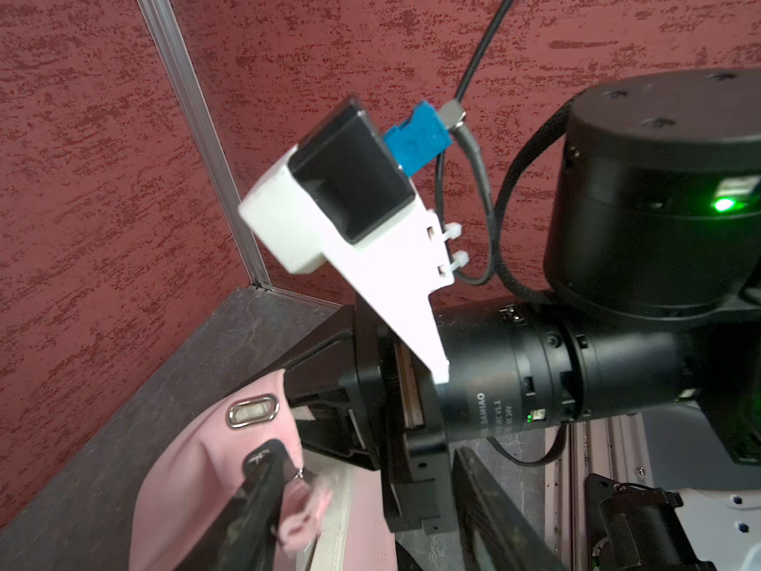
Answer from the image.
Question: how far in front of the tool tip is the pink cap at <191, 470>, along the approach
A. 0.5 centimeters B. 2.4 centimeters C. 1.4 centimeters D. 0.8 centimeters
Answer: B. 2.4 centimeters

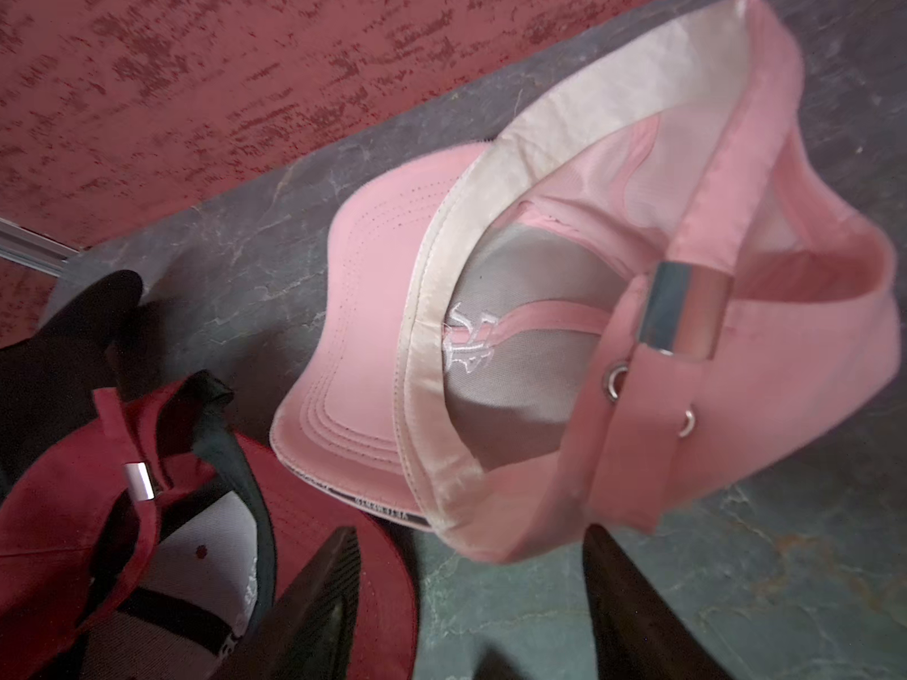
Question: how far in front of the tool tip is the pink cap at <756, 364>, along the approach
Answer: 1.8 centimeters

